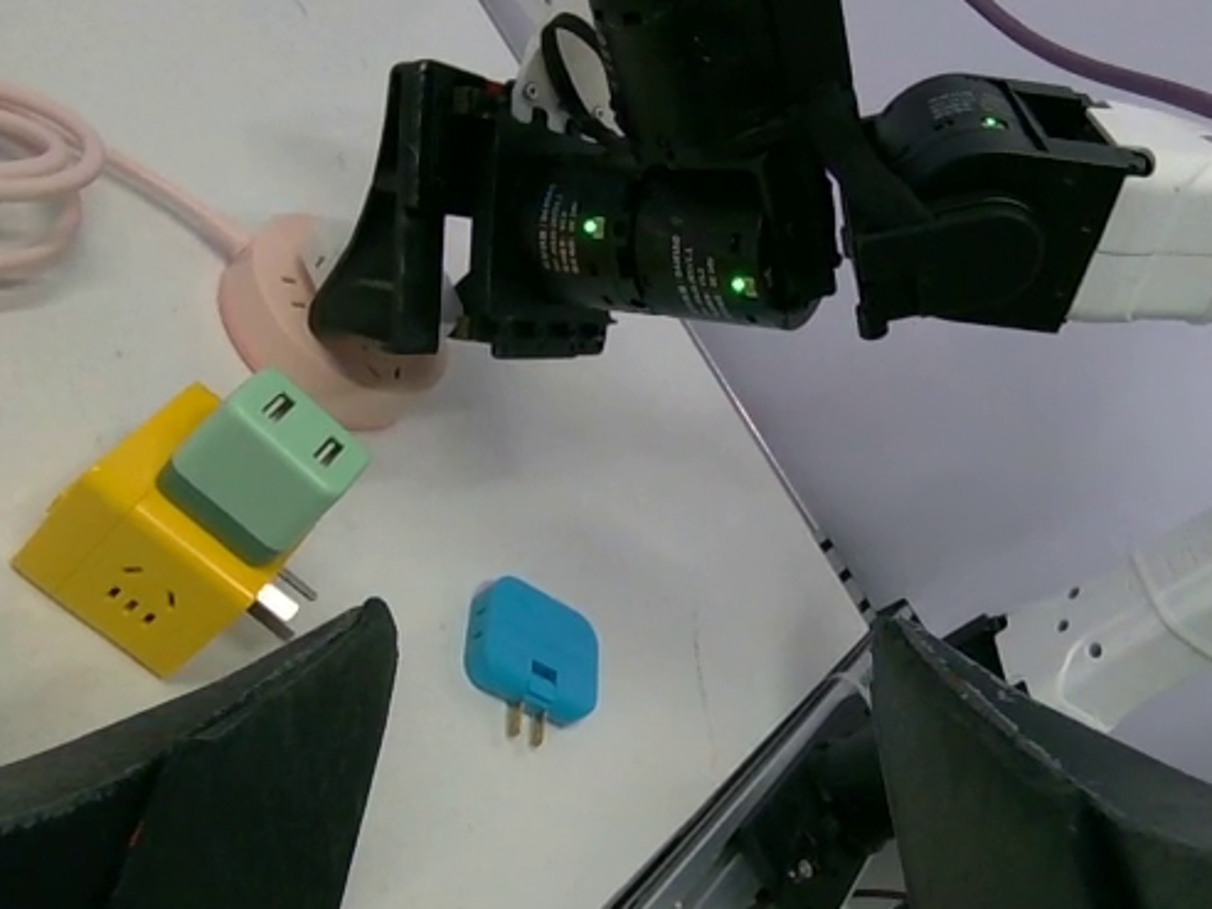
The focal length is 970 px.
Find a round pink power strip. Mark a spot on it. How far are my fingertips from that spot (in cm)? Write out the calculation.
Where the fingertips would meet: pixel (630, 633), depth ~ 14.9 cm
Round pink power strip: pixel (358, 383), depth ~ 41.5 cm
Forward = object depth - fingertip depth = 41.5 - 14.9 = 26.6 cm
Right of the fingertips ~ -12.8 cm
Down from the fingertips ~ -7.6 cm
Distance = sqrt(forward**2 + right**2 + down**2) = sqrt(26.6**2 + (-12.8)**2 + (-7.6)**2) = 30.5 cm
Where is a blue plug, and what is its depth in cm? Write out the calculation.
Pixel: (533, 654)
Edges: (486, 589), (577, 721)
Apparent span = sqrt((577 - 486)**2 + (721 - 589)**2) = 160 px
True span ~ 7.2 cm
Distance = focal length * true span / apparent span = 970 * 7.2 / 160 = 43.6 cm
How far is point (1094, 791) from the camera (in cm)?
8.1
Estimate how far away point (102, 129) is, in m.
0.411
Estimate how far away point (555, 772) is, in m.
0.426
